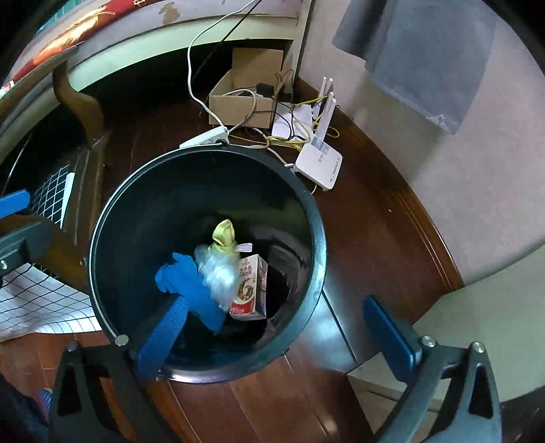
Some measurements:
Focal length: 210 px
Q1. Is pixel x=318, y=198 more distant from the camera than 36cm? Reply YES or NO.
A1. YES

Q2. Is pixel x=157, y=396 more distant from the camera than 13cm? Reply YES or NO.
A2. YES

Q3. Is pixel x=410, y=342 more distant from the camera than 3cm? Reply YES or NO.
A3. YES

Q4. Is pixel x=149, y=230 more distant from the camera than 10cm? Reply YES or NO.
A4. YES

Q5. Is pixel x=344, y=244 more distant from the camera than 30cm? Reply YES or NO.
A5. YES

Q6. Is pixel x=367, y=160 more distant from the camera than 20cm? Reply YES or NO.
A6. YES

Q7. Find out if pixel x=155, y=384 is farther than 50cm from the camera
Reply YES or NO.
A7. NO

